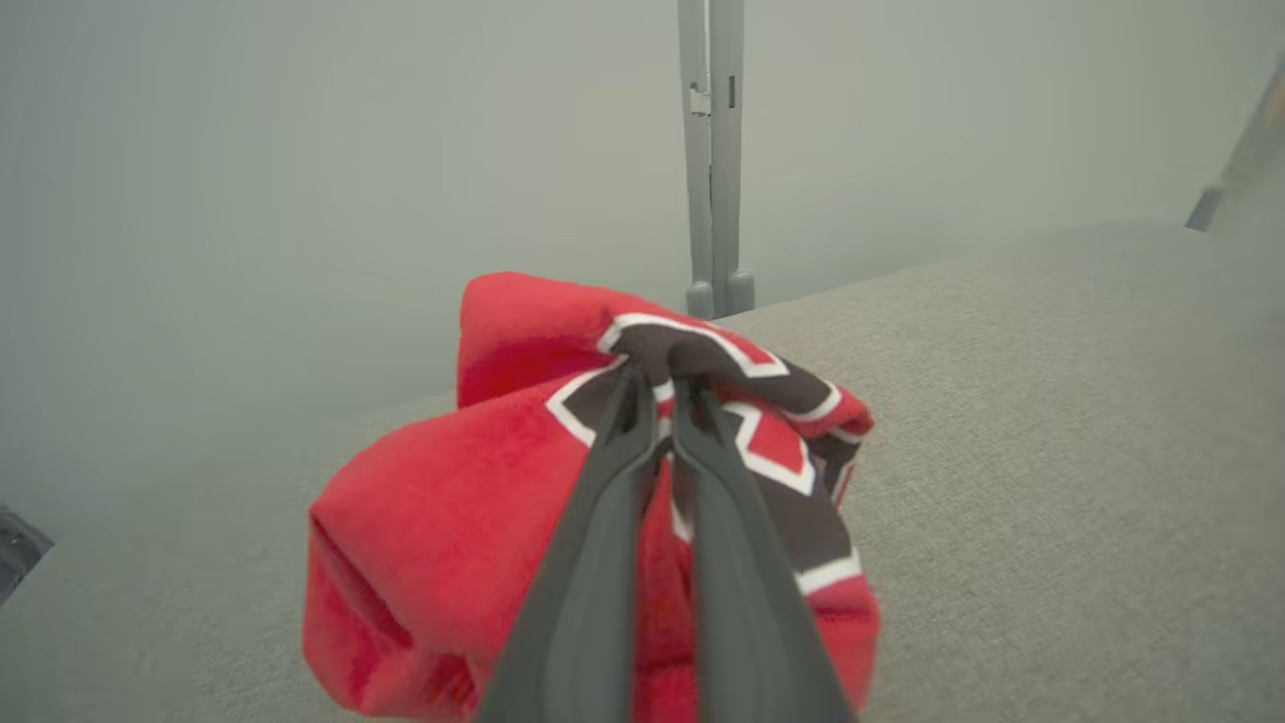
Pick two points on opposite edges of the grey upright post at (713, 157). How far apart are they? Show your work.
True size ≈ 7.4 cm
Endpoints: (685, 159), (741, 157)
Size in the image = √((741 - 685)² + (159 - 157)²) = 56 px
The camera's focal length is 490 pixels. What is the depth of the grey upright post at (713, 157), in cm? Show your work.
Distance from the camera = focal length × true size / size in the image = 490 × 7.4 / 56 = 64.8 cm
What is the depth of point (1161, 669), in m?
0.182
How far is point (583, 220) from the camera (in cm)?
60.7
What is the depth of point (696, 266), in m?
0.694
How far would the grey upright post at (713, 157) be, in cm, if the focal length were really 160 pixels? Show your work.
Distance from the camera = focal length × true size / size in the image = 160 × 7.4 / 56 = 21.1 cm
